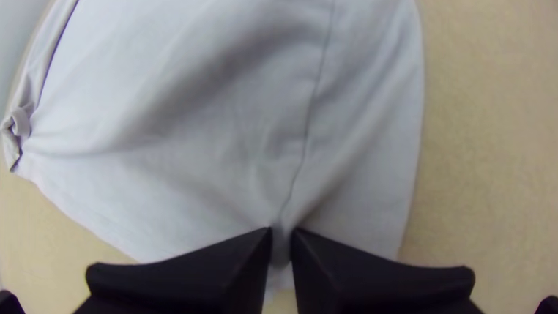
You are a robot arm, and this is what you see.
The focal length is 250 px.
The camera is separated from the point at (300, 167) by 0.130 m.
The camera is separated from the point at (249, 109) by 0.138 m.
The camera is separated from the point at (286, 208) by 0.127 m.
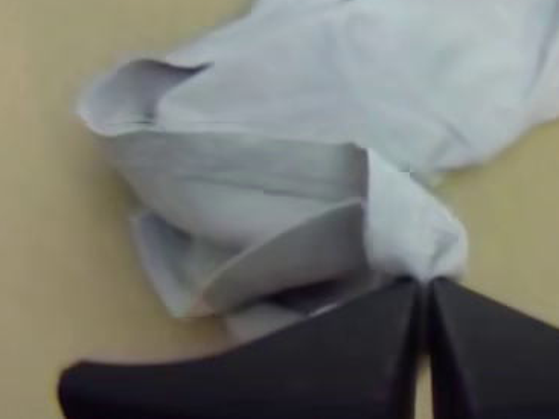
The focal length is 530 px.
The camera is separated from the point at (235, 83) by 0.303 m.
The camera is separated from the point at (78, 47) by 0.325 m.
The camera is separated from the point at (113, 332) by 0.294 m.
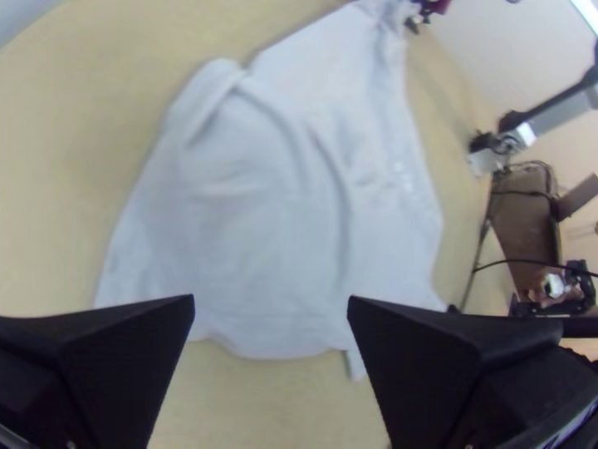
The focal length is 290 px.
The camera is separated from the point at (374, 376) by 0.086 m.
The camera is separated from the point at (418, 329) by 0.067 m.
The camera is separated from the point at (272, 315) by 0.268 m.
